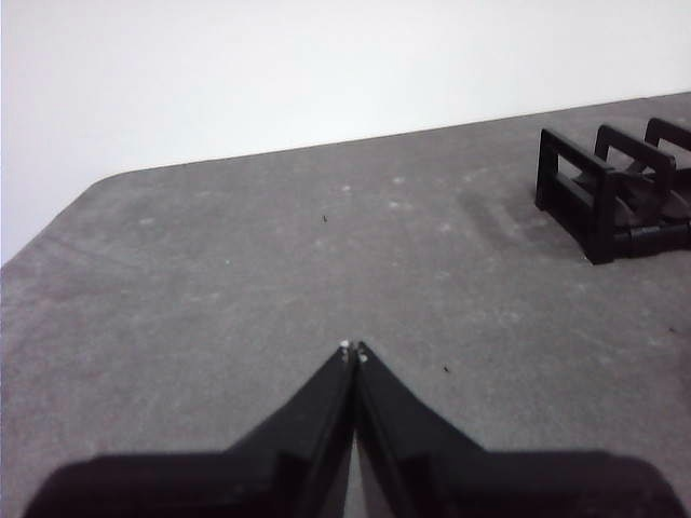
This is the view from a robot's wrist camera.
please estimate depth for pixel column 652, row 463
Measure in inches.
roughly 9.3 in
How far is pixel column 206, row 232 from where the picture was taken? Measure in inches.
roughly 20.7 in
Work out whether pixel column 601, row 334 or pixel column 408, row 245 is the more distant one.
pixel column 408, row 245
